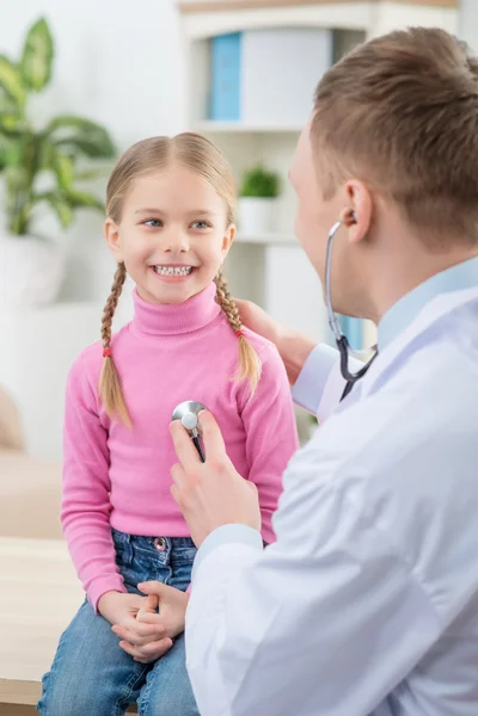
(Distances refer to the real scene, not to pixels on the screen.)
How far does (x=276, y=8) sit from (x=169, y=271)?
2442mm

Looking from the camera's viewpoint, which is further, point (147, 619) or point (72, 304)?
point (72, 304)

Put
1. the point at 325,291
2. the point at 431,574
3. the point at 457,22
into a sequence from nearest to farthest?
the point at 431,574 < the point at 325,291 < the point at 457,22

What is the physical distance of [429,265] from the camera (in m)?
1.02

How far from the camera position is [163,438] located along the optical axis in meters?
1.44

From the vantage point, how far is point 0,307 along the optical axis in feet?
14.5

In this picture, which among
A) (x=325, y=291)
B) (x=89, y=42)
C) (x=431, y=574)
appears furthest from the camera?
(x=89, y=42)

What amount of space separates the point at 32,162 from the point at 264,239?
103cm

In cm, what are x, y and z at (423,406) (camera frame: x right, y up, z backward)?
(16, -4, -93)

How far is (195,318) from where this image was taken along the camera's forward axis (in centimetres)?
147

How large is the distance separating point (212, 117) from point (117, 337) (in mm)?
2507

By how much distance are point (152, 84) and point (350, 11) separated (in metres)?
1.09

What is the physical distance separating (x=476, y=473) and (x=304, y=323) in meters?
2.97

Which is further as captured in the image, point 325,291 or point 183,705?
point 183,705

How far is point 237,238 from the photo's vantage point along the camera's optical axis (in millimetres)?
3947

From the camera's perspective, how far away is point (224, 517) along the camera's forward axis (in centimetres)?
116

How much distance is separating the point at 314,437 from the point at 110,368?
54 centimetres

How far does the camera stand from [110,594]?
141cm

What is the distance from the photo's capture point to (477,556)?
0.94 meters

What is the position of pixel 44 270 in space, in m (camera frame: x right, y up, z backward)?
(-0.76, 0.34, -4.34)

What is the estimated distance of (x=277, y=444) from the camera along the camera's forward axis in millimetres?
1430

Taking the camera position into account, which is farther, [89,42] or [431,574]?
[89,42]

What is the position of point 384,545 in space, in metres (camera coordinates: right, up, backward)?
(0.12, -0.16, -0.92)
